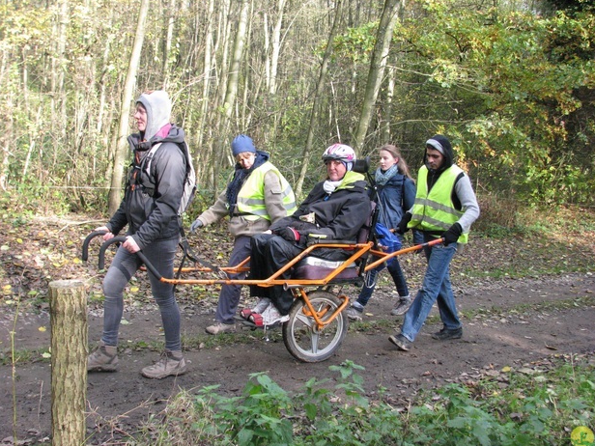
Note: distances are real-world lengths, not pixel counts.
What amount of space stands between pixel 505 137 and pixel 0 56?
1203 centimetres

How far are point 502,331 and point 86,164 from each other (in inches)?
324

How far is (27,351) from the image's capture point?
5.26 metres

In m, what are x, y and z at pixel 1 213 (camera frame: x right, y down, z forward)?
(-5.08, -0.16, 9.83)

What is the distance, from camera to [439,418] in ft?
13.3

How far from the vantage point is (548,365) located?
6.02 metres

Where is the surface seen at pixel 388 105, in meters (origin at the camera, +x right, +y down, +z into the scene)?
(2.64, -3.39, 16.54)

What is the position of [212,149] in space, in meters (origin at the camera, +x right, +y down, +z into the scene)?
(-1.73, -1.51, 11.71)

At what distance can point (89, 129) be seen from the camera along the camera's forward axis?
11357mm

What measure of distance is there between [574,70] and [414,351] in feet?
36.7

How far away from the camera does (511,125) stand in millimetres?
14179

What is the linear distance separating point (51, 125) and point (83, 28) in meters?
2.17

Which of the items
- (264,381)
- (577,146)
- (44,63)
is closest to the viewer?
(264,381)

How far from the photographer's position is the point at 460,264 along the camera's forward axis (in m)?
11.9

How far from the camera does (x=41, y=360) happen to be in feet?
16.7

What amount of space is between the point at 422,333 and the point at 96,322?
379cm

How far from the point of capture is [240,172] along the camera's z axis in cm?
620

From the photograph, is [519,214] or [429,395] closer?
[429,395]

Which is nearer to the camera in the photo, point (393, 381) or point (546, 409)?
point (546, 409)

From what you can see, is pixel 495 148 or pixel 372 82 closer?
pixel 372 82

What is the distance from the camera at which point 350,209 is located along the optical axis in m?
5.63

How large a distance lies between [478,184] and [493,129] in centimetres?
344

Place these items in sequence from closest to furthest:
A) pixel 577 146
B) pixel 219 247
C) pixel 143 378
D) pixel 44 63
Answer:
pixel 143 378 → pixel 219 247 → pixel 44 63 → pixel 577 146
